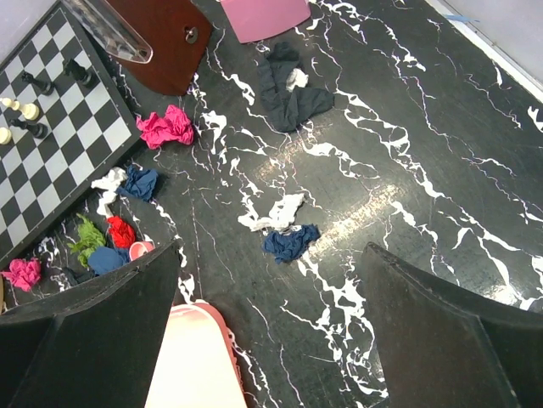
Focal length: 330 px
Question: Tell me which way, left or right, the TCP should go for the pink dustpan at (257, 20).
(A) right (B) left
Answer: B

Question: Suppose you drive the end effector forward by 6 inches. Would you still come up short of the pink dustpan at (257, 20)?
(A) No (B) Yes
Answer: B

